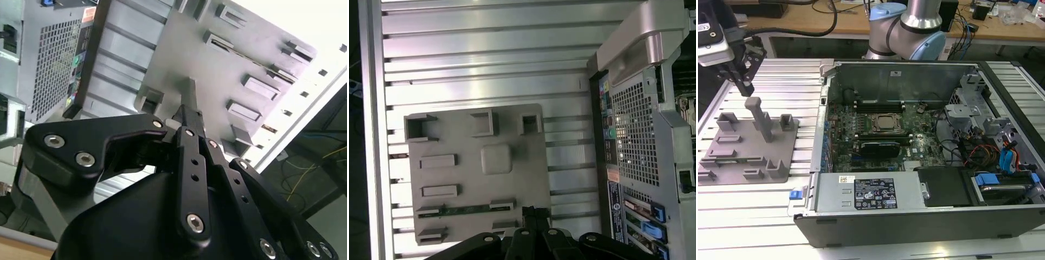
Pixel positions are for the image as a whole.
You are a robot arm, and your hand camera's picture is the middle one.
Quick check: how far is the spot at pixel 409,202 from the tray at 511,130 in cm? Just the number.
20.1
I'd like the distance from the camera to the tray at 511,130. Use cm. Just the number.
35.4
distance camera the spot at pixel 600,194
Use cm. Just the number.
34.1
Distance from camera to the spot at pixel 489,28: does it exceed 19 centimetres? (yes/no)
Yes
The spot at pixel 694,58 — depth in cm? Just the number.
35.0
